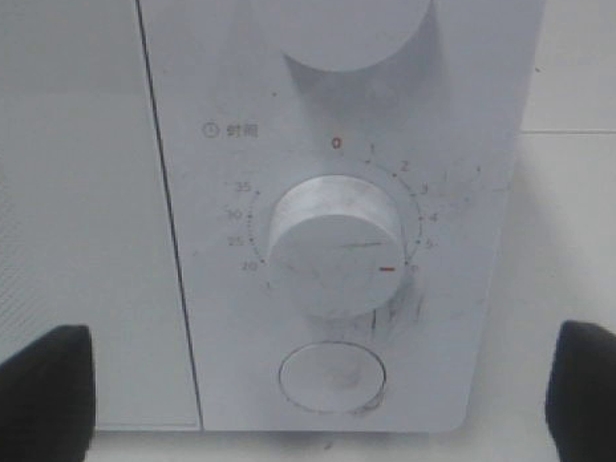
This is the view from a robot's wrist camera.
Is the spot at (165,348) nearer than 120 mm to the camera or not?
Nope.
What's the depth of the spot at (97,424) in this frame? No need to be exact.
25 cm.
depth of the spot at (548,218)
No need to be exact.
It's 38 cm away.
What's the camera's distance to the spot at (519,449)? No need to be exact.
About 26 cm.
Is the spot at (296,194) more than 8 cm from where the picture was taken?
Yep.
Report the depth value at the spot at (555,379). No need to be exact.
About 12 cm from the camera.
